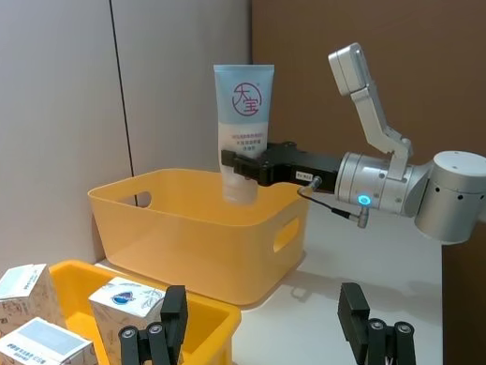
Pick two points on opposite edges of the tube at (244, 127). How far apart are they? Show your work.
Actual size ≈ 17.2 cm
Endpoints: (244, 65), (244, 204)
Apparent size = 204 - 65 = 139 px
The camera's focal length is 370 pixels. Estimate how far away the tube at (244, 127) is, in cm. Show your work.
Depth = focal length · actual size / apparent size = 370 · 17.2 / 139 = 45.8 cm
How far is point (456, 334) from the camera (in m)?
0.912
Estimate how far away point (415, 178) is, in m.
0.373
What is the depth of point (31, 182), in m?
0.472
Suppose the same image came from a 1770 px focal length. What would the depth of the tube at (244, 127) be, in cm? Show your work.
Depth = focal length · actual size / apparent size = 1770 · 17.2 / 139 = 219.0 cm
